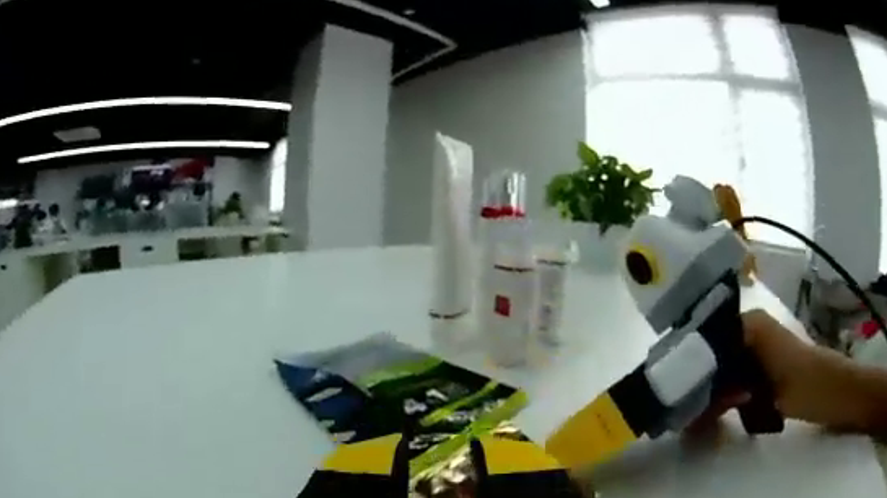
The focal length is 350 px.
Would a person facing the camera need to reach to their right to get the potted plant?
no

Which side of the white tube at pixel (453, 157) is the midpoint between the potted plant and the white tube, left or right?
right

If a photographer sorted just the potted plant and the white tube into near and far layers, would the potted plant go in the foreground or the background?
the background

